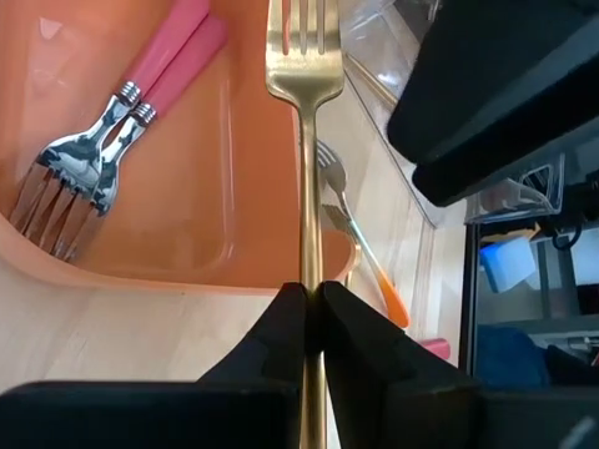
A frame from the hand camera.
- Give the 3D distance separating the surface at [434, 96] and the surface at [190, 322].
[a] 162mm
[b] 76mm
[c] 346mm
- [a] 162mm
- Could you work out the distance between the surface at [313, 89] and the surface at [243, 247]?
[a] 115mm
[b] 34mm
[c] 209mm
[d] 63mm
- [a] 115mm
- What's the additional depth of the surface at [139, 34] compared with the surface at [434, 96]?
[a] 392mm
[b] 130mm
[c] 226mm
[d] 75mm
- [b] 130mm
